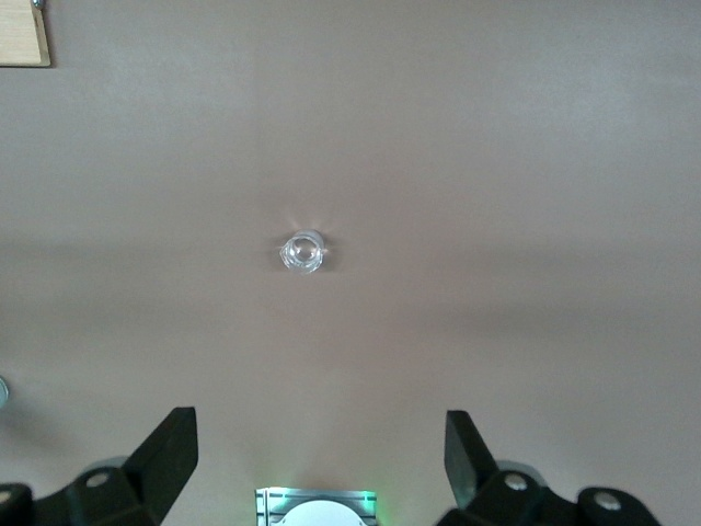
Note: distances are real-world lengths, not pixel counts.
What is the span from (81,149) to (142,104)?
103 millimetres

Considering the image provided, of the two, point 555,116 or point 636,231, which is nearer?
point 555,116

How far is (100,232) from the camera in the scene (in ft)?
1.880

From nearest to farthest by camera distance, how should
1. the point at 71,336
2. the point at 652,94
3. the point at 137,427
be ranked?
the point at 652,94 → the point at 71,336 → the point at 137,427

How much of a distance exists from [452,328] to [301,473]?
34.2 centimetres

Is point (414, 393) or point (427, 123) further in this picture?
point (414, 393)

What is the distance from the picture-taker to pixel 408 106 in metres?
0.526

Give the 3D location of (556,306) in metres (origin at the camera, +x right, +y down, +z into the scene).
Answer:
(0.288, 0.059, 0.597)

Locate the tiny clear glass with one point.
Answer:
[301,252]

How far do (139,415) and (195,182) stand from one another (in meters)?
0.378

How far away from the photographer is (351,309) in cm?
60.1

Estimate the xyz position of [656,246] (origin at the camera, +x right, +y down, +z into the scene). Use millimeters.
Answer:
(414, -26, 572)

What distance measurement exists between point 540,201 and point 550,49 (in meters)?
0.182

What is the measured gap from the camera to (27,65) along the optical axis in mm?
504

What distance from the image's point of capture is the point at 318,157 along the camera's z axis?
54.3 cm

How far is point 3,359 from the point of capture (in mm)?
628

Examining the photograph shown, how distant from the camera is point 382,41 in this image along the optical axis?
1.658 feet

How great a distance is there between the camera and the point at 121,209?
0.564 meters
